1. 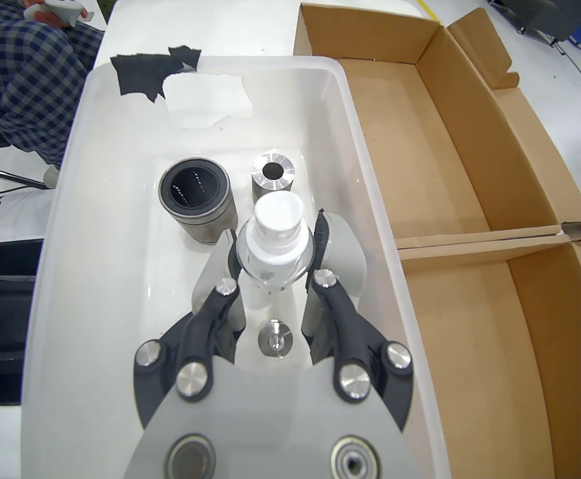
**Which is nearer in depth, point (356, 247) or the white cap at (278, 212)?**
white cap at (278, 212)

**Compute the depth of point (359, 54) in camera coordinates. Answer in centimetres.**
31.5

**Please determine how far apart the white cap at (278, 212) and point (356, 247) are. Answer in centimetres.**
4.5

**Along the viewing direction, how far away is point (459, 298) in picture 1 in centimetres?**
21.3

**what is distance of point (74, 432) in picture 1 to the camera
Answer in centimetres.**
10.6

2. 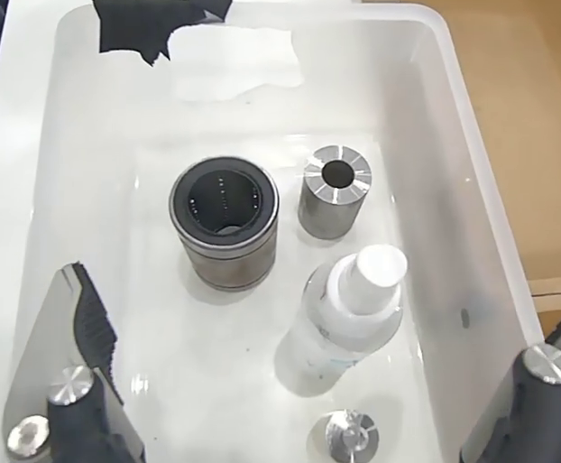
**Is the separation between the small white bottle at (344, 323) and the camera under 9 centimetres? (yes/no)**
no

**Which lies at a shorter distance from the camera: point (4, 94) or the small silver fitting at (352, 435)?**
small silver fitting at (352, 435)

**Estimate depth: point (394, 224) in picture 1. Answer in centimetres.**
23.4

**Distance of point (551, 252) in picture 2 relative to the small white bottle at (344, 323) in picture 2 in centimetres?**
20.5

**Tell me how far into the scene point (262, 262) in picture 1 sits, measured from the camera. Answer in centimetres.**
9.3

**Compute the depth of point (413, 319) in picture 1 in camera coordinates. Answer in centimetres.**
11.2

